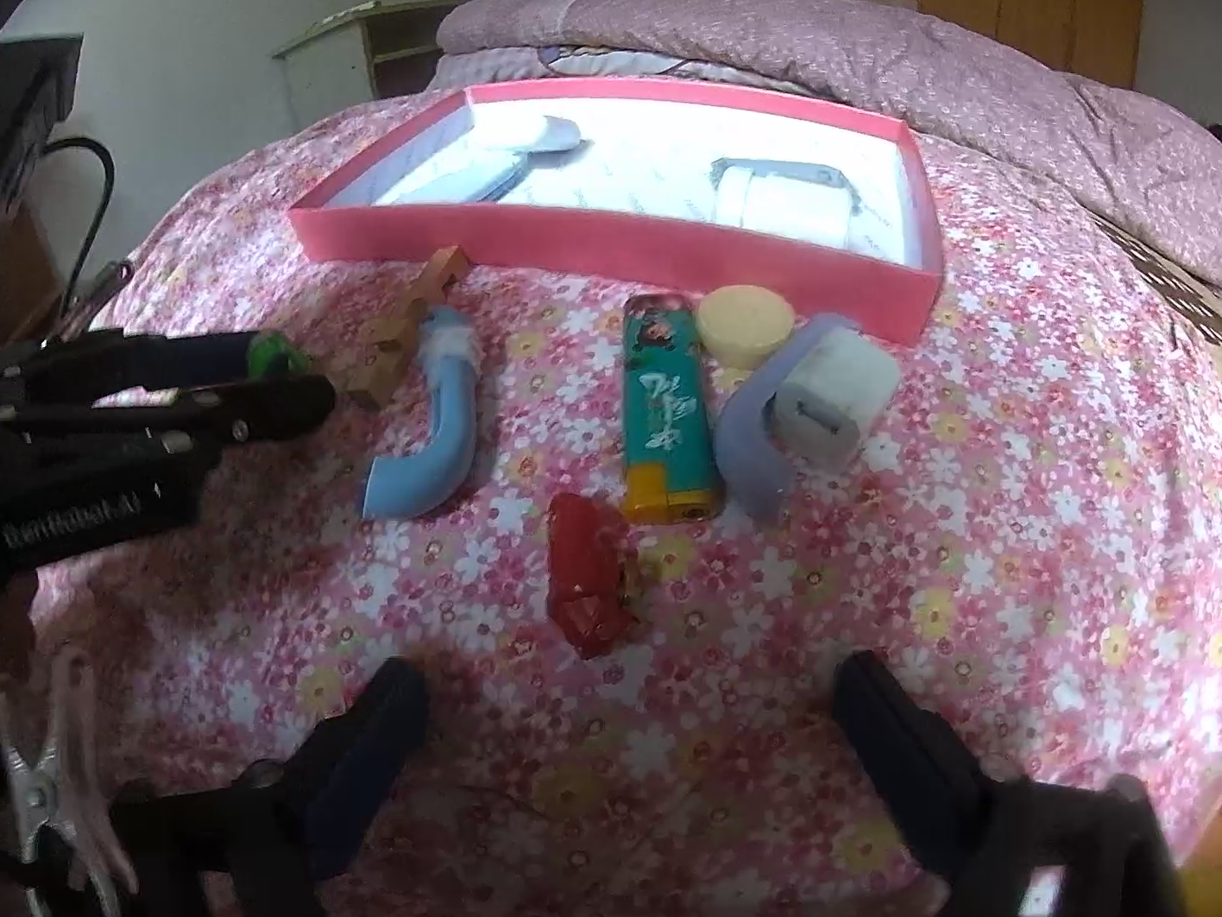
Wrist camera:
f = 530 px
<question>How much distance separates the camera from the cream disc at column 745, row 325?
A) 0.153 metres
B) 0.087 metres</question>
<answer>A)</answer>
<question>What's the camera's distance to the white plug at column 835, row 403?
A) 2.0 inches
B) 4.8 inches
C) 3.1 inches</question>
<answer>B)</answer>
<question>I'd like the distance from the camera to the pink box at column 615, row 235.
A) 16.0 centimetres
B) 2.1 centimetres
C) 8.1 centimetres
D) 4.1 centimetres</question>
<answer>A)</answer>
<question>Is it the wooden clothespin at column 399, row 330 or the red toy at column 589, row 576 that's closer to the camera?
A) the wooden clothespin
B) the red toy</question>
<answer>B)</answer>
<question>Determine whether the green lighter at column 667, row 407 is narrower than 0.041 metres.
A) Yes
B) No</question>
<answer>A)</answer>
